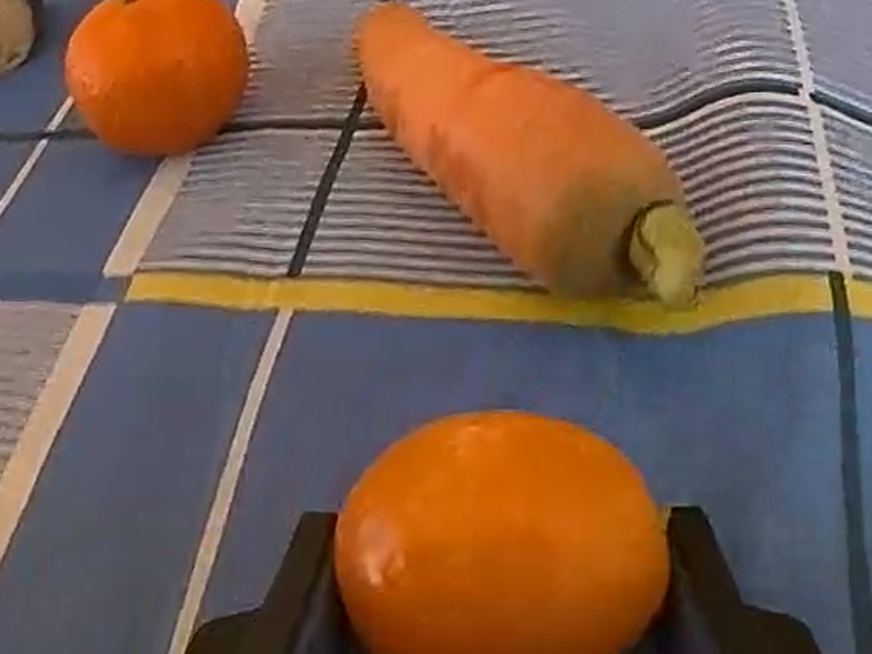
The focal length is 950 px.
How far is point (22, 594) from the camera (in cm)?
12.4
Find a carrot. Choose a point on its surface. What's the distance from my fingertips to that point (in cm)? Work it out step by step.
Where the fingertips would meet: at (504, 545), depth ≈ 12.9 cm
Carrot: at (548, 173), depth ≈ 14.2 cm
Forward = object depth - fingertip depth = 14.2 - 12.9 = 1.3 cm
Right of the fingertips ≈ 0.7 cm
Down from the fingertips ≈ -5.3 cm
Total distance = sqrt(forward^2 + right^2 + down^2) = sqrt(1.3^2 + 0.7^2 + (-5.3)^2) = 5.5 cm
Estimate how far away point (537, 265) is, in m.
0.144
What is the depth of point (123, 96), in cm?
17.7
